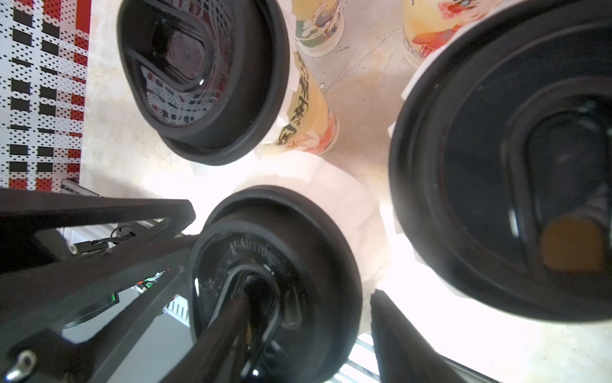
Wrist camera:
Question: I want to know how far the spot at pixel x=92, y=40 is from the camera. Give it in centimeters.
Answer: 39.4 cm from the camera.

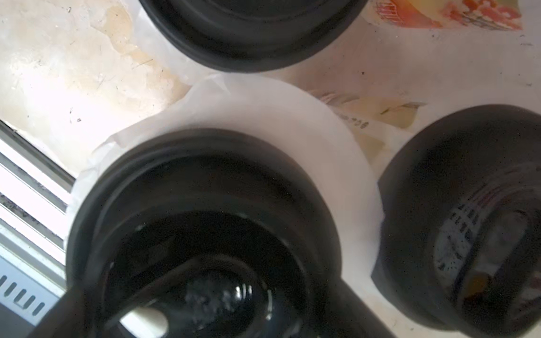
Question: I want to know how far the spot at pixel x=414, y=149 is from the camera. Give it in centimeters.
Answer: 13.7 cm from the camera.

